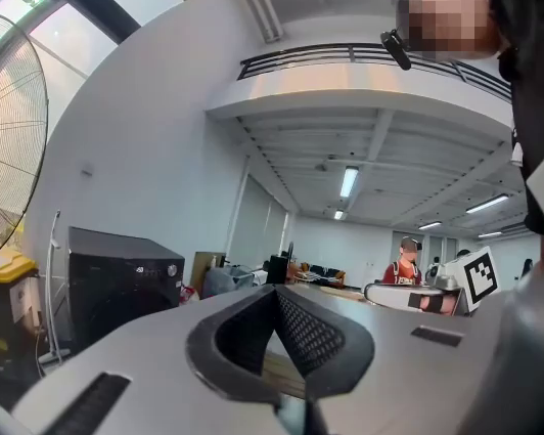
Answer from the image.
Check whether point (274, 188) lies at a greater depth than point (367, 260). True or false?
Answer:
False
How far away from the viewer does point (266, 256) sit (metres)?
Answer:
The distance between the lens and point (266, 256) is 4.74 m.
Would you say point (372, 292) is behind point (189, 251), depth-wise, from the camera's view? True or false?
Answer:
False
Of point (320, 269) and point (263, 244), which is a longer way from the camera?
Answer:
Of point (320, 269) and point (263, 244), the one with the larger depth is point (320, 269).
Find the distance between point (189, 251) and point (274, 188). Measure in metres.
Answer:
The vector from point (189, 251) to point (274, 188) has a length of 2.88 m.
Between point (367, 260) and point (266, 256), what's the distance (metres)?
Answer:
A straight line from point (367, 260) to point (266, 256) would be 4.07 m long.
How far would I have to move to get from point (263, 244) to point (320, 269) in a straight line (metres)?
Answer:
Point (263, 244) and point (320, 269) sit about 3.02 m from each other.
